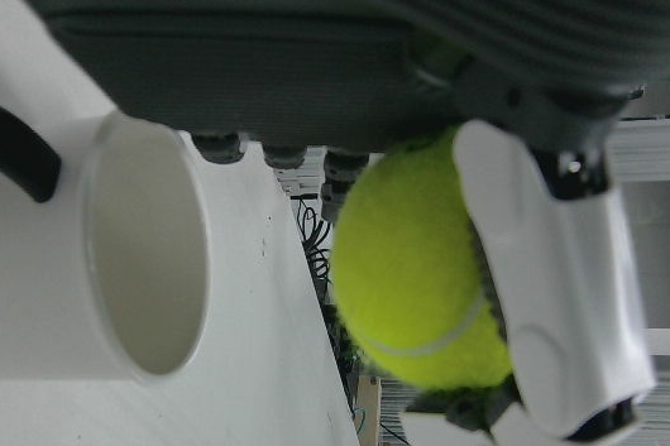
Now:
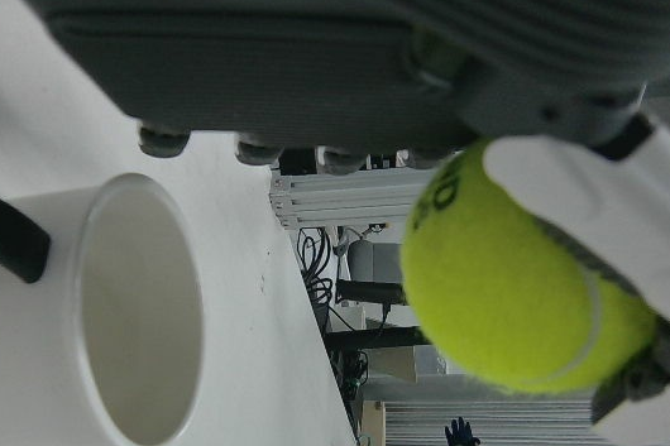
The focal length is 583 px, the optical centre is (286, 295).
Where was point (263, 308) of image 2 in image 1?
[263, 273]
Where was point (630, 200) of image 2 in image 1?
moved
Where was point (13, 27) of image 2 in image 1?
out of view
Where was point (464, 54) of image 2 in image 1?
on the gripper
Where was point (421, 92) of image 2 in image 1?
on the gripper
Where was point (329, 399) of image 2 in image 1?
[326, 369]
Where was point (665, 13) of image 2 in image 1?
on the gripper
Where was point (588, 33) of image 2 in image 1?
on the gripper
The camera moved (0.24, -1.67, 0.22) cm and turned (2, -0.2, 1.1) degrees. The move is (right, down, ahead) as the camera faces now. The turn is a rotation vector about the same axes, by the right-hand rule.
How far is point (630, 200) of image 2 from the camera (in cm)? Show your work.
In image 1: it moved, so can't triangulate
Depth by eye: about 9.2 cm
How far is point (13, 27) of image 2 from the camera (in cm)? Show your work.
In image 1: out of view, so can't triangulate
Depth by eye: about 26.0 cm
